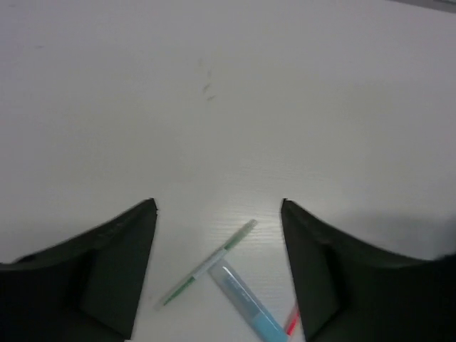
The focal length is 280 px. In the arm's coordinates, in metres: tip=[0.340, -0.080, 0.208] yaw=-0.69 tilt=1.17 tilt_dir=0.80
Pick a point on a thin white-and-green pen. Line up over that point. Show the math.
Thin white-and-green pen: pixel (249, 226)
Going straight down, the gripper lands at: (193, 233)
Gap right in the picture: about 0.070 m
Gap up in the picture: about 0.010 m
Picture right, in the arm's axes = (cos(yaw), sin(yaw)) = (cos(-0.69), sin(-0.69)) = (0.771, -0.637)
Picture up, in the arm's axes = (-sin(yaw), cos(yaw)) = (0.637, 0.771)
Move = gap right * picture right + gap up * picture up = 0.070 * (0.771, -0.637) + 0.010 * (0.637, 0.771) = (0.060, -0.037) m
Target = tip + move = (0.340, -0.080) + (0.060, -0.037) = (0.400, -0.117) m
Distance to move = sqrt(0.060^2 + (-0.037)^2) = 0.070 m
Lined up before moving (within 0.02 m)? 0.070 >= 0.02, so no
